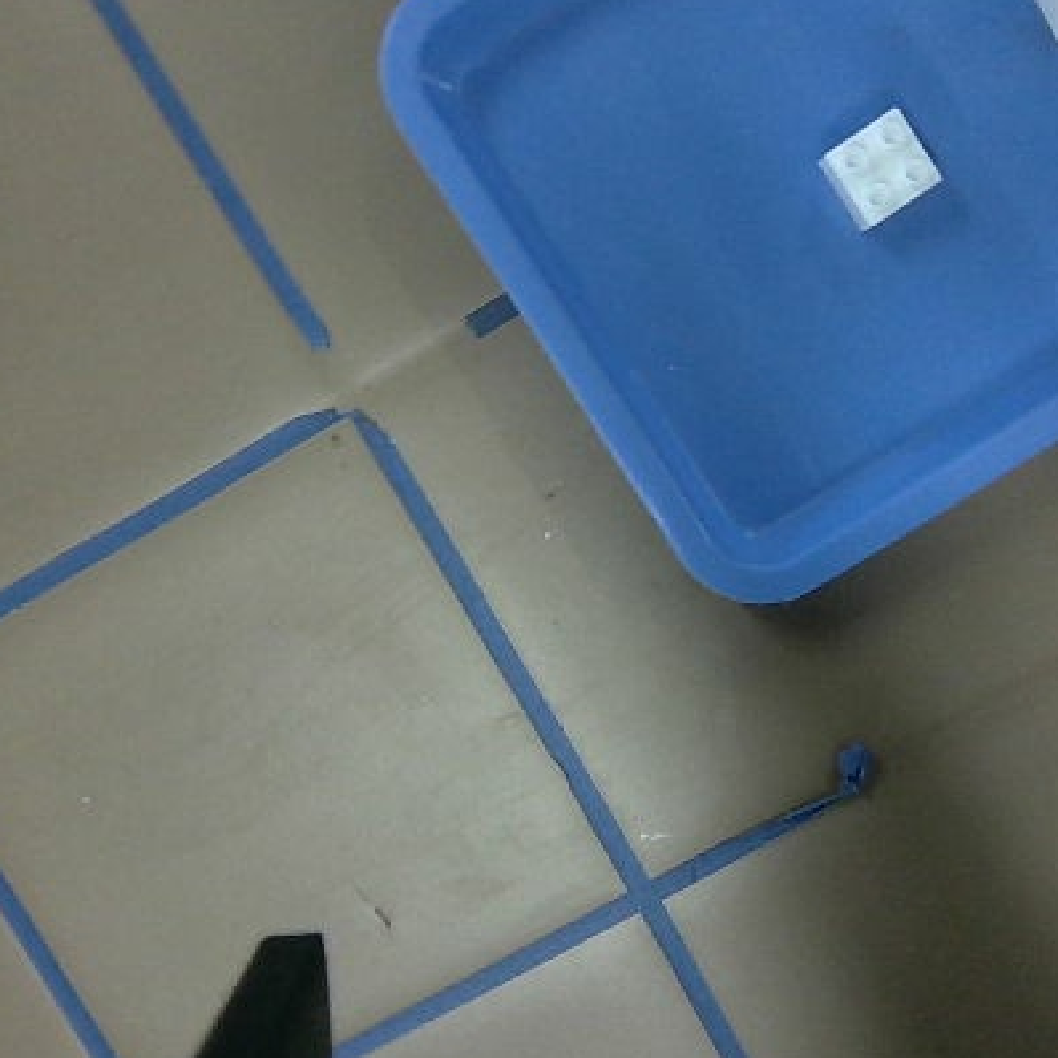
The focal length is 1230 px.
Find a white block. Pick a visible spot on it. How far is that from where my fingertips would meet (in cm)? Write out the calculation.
Where the fingertips would meet: pixel (711, 944), depth ≈ 16.0 cm
White block: pixel (878, 171), depth ≈ 46.0 cm
Forward = object depth − fingertip depth = 46.0 − 16.0 = 30.0 cm
Right of the fingertips ≈ 8.6 cm
Down from the fingertips ≈ -18.1 cm
Distance = √(forward² + right² + down²) = √(30.0² + 8.6² + (-18.1)²) = 36.1 cm
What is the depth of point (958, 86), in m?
0.47
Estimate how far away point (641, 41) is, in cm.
47.7
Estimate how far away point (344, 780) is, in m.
0.52
